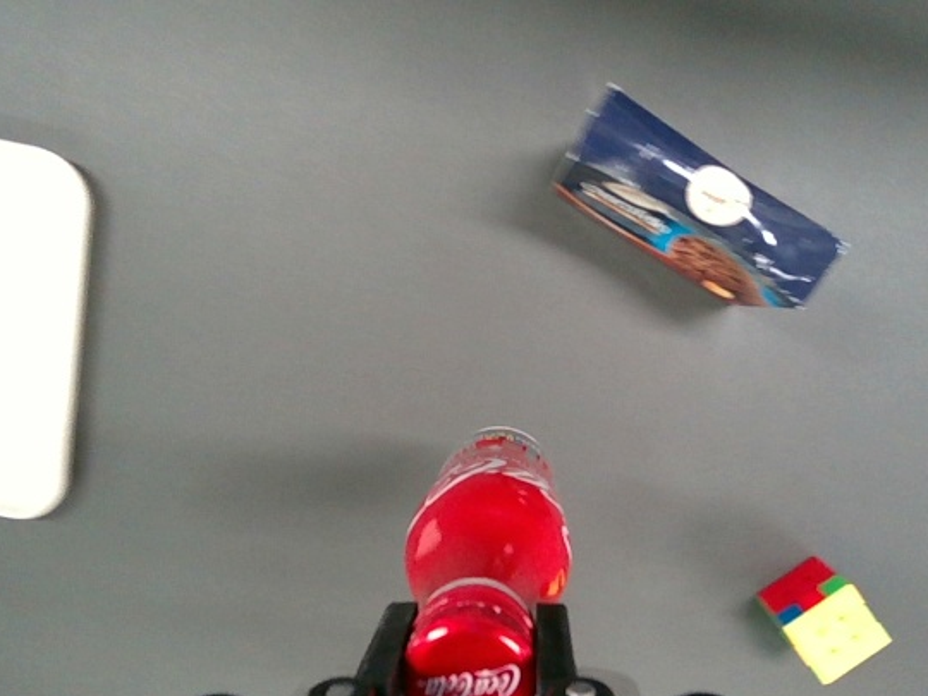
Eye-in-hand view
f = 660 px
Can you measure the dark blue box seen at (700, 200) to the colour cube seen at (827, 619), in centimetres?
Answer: About 30.8 centimetres
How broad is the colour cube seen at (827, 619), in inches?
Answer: About 2.3 inches
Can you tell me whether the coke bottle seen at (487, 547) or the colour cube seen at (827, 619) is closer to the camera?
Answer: The coke bottle
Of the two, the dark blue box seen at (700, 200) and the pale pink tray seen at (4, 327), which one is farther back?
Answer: The pale pink tray
